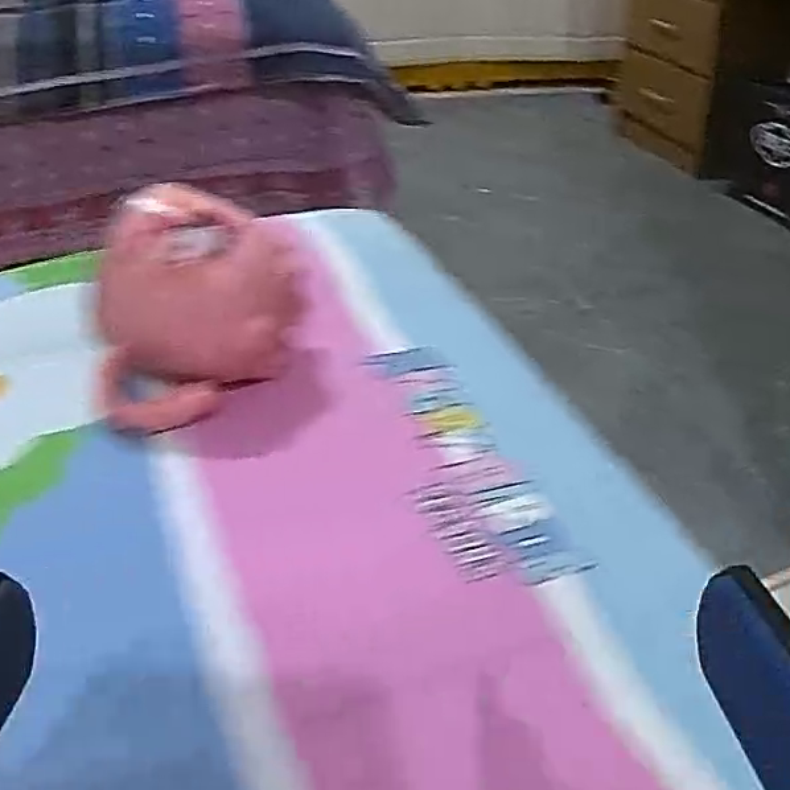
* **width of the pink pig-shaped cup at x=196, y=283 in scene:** 8.7 cm
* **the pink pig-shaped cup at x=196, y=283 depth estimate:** 31.2 cm
